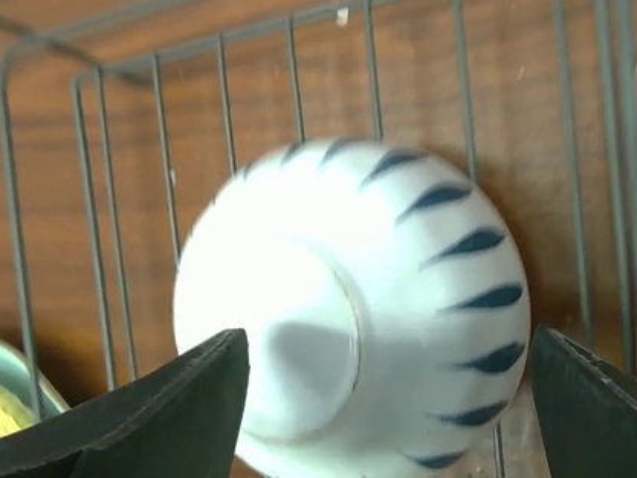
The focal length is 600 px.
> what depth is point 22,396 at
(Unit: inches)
Around 11.2 inches.
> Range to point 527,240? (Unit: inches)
Around 7.7 inches.
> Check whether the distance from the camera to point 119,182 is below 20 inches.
Yep.
